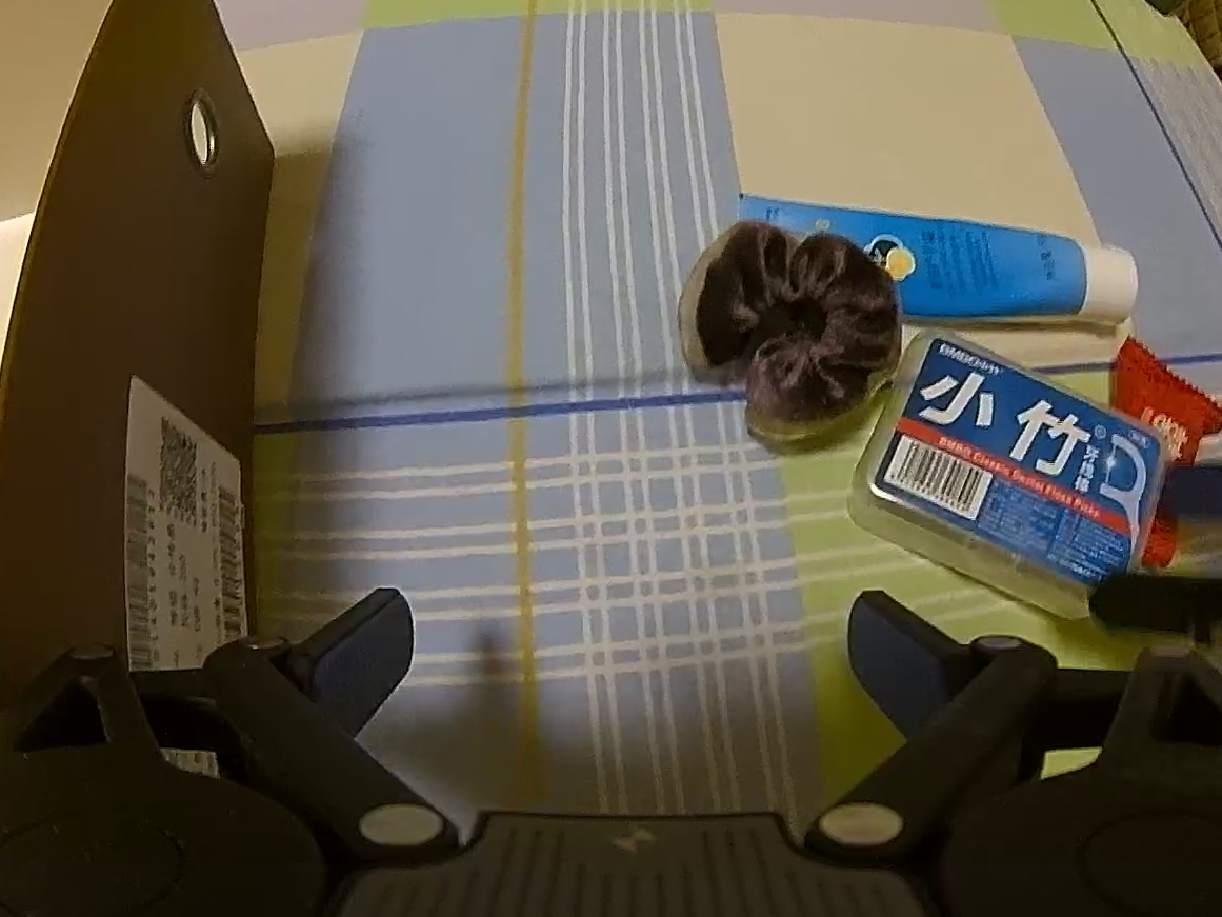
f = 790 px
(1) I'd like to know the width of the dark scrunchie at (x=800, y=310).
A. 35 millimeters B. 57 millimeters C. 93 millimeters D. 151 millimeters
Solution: B
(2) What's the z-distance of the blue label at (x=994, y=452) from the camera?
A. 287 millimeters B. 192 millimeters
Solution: B
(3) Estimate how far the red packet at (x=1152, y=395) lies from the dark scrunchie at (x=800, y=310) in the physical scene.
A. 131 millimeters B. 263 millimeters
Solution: A
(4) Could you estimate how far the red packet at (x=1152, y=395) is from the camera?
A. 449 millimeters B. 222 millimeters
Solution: B
